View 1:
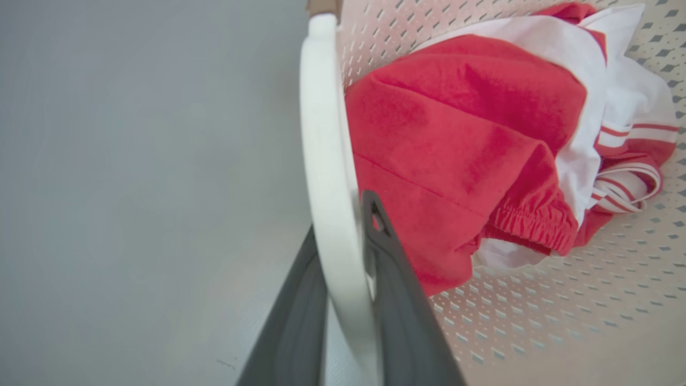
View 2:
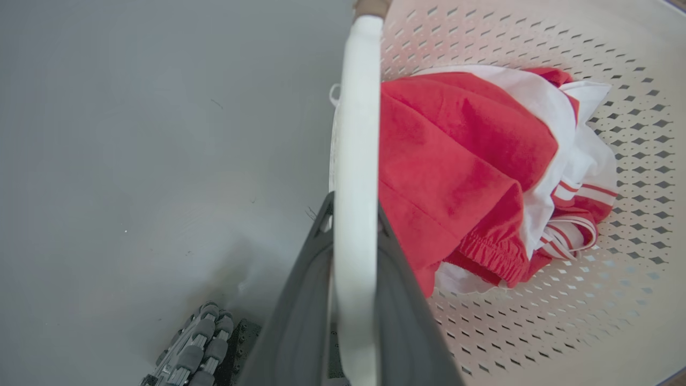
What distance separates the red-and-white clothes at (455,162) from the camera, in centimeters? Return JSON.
{"answer_cm": 14.8}
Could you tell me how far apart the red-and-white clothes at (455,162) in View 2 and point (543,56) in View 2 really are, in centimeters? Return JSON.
{"answer_cm": 12.8}
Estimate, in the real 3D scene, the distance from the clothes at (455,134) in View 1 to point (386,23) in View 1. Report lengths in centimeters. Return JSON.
{"answer_cm": 7.6}
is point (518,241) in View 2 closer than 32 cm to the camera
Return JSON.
{"answer": true}
